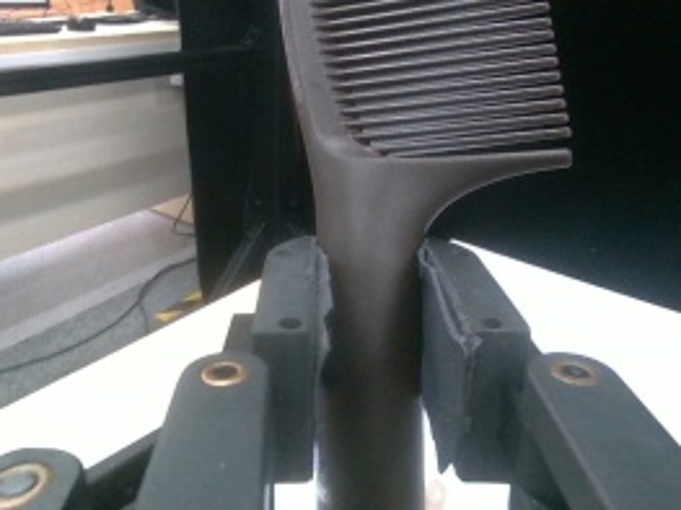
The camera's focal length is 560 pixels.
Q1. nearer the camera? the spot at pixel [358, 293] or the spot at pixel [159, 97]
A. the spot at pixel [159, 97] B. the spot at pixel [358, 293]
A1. B

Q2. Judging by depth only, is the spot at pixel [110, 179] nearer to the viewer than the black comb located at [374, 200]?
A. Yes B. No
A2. B

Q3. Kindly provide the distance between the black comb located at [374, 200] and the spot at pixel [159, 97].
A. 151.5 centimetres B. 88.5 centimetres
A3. A

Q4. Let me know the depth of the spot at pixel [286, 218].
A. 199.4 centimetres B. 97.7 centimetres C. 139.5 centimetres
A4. C

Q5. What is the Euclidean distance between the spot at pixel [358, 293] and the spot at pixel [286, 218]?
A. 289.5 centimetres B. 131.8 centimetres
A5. B

